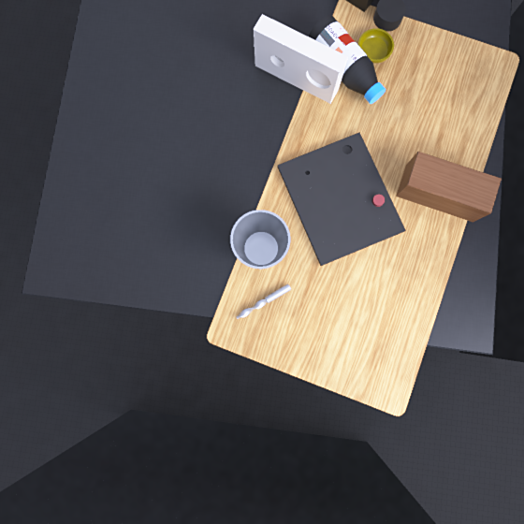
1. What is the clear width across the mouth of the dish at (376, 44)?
2.0 in
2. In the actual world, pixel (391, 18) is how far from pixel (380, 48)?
1.7 in
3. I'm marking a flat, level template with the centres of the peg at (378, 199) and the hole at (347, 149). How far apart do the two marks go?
3.6 in
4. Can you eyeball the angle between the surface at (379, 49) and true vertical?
90°
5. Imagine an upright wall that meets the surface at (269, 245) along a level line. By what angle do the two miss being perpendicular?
0°
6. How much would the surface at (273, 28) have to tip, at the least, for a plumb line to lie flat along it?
90°
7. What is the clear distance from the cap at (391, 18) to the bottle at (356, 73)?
2.5 in
